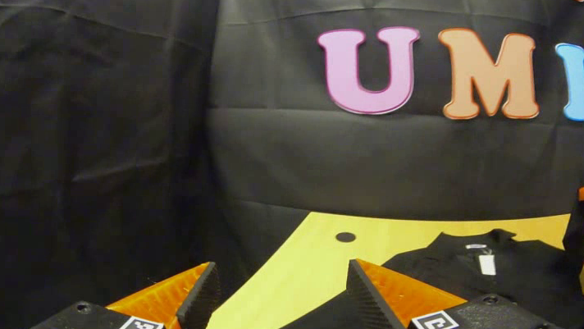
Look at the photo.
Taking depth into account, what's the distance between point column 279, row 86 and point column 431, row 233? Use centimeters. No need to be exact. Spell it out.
sixty-eight centimetres
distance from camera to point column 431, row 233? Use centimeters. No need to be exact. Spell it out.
sixty centimetres
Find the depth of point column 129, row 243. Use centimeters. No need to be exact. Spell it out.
fifty-one centimetres
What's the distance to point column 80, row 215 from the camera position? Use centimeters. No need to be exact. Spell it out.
thirty-nine centimetres
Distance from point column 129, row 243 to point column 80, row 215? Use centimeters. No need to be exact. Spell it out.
sixteen centimetres
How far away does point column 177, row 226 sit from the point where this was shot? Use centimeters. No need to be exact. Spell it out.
seventy centimetres
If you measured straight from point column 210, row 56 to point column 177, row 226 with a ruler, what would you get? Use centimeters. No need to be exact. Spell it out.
sixty-eight centimetres
